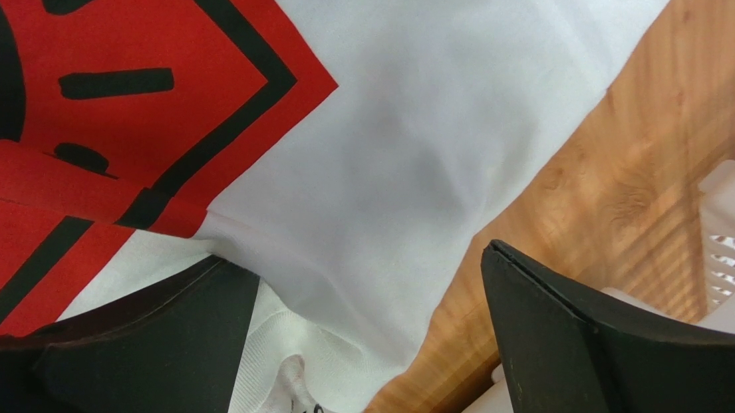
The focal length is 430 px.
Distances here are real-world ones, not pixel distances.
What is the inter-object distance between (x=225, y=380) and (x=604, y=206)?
212 millimetres

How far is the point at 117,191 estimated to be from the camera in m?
0.119

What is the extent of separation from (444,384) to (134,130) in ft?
0.705

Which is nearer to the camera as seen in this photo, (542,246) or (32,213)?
(32,213)

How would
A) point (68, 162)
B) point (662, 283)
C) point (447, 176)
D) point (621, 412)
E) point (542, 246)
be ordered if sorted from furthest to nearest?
1. point (662, 283)
2. point (542, 246)
3. point (447, 176)
4. point (68, 162)
5. point (621, 412)

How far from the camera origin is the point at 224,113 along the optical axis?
123 millimetres

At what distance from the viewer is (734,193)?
0.738 feet

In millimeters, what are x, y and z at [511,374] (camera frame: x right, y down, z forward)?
(40, 46, 119)

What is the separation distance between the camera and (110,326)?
7.6cm

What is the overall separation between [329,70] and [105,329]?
9.0 cm

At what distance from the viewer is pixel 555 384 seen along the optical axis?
0.090 meters

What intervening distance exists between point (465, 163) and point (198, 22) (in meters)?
0.102

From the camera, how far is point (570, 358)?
0.083 m

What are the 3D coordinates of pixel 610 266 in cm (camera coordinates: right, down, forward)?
(15.4, 3.8, 26.9)

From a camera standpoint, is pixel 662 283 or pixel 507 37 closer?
pixel 507 37

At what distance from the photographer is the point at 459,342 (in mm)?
239

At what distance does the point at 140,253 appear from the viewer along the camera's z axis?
13.1 cm

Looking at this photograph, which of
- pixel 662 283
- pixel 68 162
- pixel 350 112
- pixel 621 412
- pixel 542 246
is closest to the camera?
pixel 621 412

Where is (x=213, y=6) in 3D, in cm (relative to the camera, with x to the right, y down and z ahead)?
(-4.0, -5.2, 10.9)

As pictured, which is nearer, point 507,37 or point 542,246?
point 507,37

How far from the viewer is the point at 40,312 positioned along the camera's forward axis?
0.417ft

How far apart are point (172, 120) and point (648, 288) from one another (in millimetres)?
331

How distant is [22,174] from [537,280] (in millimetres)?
129
